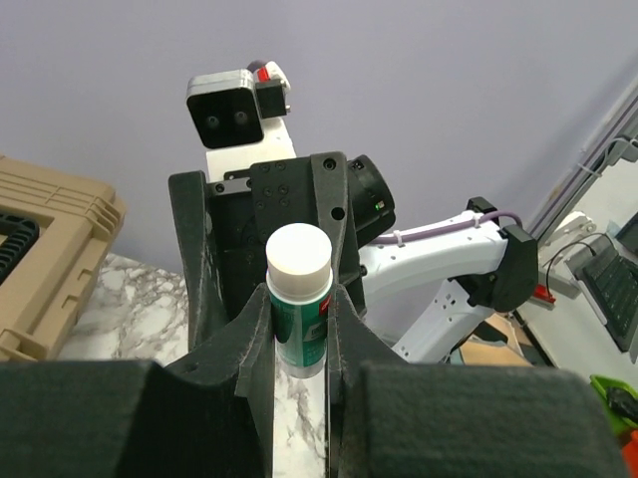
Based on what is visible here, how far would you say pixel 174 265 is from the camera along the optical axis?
85.6 centimetres

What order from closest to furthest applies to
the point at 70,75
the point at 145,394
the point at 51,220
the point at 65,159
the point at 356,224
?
the point at 145,394, the point at 356,224, the point at 51,220, the point at 70,75, the point at 65,159

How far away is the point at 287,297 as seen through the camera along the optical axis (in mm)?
111

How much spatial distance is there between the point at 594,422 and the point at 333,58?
2.222 ft

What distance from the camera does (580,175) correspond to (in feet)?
2.351

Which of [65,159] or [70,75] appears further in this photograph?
[65,159]

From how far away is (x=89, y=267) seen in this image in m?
0.491

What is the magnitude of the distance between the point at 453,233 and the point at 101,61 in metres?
0.625

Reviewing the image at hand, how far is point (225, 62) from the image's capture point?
2.090 feet

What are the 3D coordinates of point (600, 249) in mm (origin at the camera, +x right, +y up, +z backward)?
(586, -12, -814)

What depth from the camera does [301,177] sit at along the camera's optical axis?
0.238 metres

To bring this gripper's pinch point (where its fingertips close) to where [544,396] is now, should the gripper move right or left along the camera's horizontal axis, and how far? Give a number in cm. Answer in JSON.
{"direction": "right", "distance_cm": 2.5}

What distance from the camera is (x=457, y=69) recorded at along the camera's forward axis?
0.637 metres

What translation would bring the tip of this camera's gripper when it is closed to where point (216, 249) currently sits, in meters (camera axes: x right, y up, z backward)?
(-0.059, 0.015, -0.093)

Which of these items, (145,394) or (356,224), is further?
(356,224)

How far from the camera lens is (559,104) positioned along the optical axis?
26.27 inches

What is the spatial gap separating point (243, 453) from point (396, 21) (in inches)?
26.23

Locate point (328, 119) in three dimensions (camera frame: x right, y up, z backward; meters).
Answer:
(0.011, 0.219, -0.685)

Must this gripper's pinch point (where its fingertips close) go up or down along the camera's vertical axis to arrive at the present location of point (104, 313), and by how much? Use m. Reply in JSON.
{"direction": "down", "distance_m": 0.101}

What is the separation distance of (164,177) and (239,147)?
55.4cm

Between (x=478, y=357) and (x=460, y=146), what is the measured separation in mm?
537

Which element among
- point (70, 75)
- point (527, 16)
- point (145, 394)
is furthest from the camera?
point (70, 75)

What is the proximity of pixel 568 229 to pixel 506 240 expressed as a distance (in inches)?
43.53

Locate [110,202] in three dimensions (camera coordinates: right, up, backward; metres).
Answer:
(-0.321, 0.062, -0.586)

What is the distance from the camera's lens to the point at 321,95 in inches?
26.09

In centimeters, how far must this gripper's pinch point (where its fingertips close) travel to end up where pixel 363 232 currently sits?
19.9

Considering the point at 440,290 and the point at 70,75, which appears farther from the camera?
the point at 70,75
